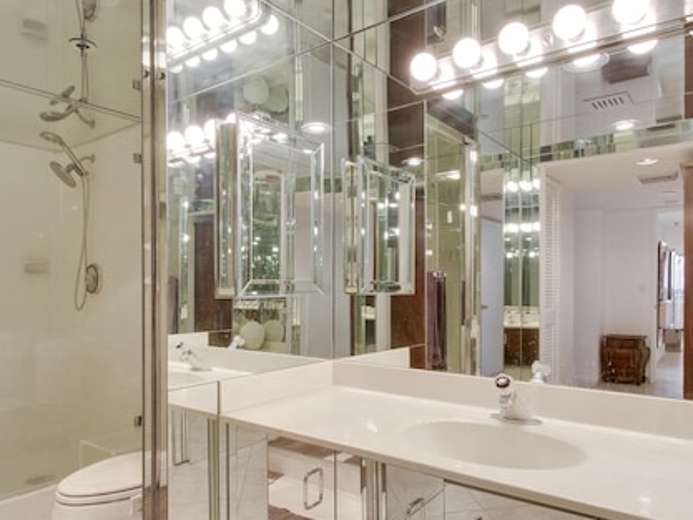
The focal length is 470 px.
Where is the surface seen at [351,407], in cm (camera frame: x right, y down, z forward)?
(2, 54, 167)

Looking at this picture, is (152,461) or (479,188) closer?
(152,461)

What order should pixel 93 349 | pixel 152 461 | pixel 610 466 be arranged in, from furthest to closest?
pixel 93 349 > pixel 152 461 > pixel 610 466

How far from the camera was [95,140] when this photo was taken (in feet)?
5.73

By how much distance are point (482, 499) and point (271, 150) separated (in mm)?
1425

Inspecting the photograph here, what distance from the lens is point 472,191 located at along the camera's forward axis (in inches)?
72.5

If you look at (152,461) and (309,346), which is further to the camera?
(309,346)

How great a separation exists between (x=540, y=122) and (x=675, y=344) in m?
0.85

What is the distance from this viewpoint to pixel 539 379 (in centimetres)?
159

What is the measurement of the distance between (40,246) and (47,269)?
3.7 inches

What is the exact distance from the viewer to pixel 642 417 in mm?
1375

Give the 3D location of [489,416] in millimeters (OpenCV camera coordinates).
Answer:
(486, 533, 1569)

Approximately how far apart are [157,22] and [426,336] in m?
1.46

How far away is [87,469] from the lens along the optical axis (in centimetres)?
173

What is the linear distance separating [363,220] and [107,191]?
1.01m

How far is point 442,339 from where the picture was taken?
1.86 metres

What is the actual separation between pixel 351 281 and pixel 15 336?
1.40 m

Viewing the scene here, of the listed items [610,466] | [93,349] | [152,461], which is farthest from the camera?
[93,349]

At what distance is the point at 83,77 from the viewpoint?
5.81 feet

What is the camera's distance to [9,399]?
6.28ft

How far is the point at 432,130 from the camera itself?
199 centimetres

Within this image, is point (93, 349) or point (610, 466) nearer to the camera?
point (610, 466)

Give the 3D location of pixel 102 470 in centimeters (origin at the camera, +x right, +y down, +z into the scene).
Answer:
(-90, 78, 171)
